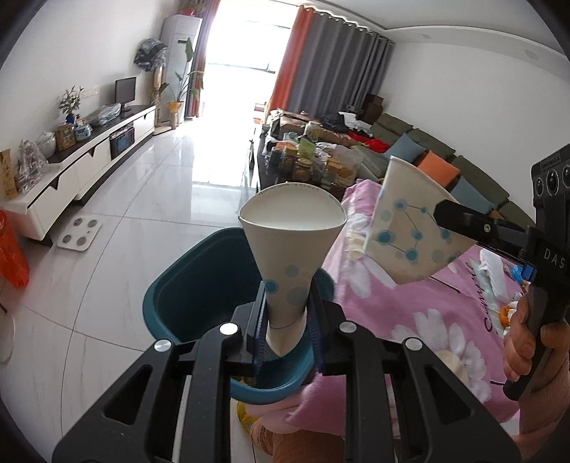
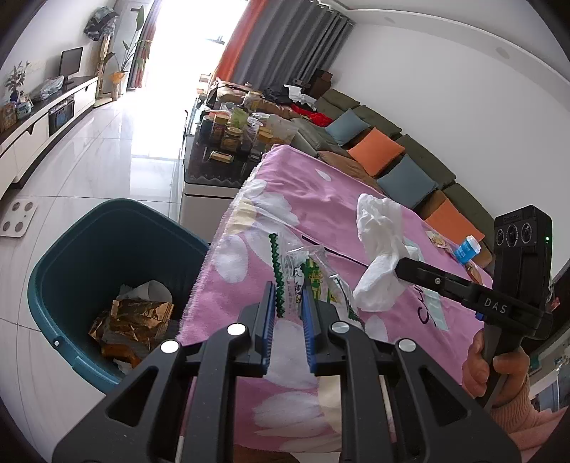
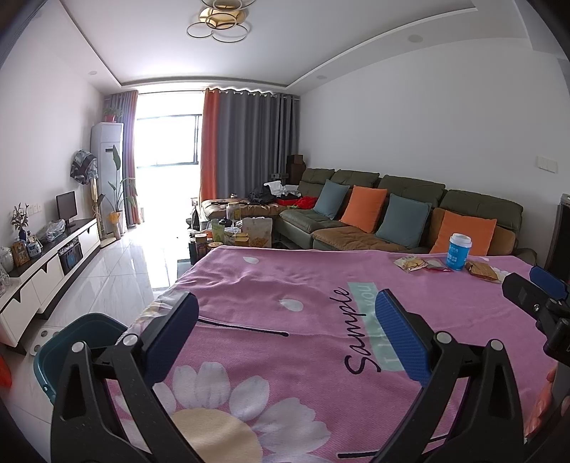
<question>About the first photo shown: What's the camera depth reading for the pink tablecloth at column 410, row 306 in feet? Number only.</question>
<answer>0.7</answer>
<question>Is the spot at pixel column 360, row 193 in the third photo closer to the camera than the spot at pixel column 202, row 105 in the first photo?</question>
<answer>yes</answer>
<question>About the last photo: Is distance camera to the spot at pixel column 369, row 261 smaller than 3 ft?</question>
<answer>yes</answer>
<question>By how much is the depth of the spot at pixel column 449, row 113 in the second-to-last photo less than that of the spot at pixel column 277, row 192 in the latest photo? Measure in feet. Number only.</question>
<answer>4.7</answer>
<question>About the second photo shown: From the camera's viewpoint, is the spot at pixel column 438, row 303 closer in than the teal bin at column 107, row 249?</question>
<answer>no</answer>
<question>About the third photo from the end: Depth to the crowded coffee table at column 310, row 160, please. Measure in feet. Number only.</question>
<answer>3.6</answer>
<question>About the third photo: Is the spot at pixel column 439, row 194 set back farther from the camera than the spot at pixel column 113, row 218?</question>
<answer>no</answer>
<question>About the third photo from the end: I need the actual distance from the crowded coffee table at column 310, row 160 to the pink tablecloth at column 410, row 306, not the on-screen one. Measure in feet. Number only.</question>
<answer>3.2</answer>
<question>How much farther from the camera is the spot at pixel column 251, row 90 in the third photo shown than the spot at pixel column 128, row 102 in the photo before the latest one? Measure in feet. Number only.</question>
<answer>4.4</answer>
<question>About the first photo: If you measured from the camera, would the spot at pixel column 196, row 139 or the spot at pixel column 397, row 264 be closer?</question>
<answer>spot at pixel column 397, row 264</answer>
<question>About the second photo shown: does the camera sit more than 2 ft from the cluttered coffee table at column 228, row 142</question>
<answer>yes</answer>
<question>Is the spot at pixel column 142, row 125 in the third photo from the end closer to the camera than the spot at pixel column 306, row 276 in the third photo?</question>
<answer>no</answer>
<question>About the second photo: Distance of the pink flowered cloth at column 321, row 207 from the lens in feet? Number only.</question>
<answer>1.0</answer>
